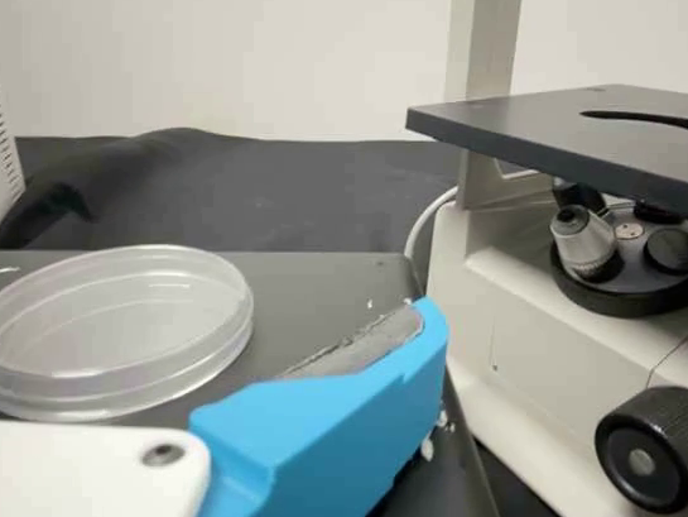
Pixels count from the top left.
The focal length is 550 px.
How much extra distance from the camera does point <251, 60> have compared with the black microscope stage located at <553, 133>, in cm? 83.9
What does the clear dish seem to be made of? It seems to be made of clear plastic.
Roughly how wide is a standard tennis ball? A standard tennis ball is about 6.7 centimetres wide.
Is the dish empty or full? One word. Empty
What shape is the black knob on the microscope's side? The knob is round, like a short cylinder.
